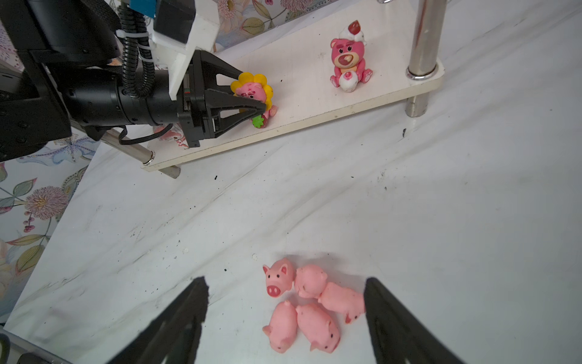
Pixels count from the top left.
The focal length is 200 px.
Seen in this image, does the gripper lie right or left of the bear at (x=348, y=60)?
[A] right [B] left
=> B
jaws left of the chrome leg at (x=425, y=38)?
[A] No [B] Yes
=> B
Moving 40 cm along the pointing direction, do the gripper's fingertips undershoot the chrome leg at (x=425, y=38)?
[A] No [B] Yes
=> A
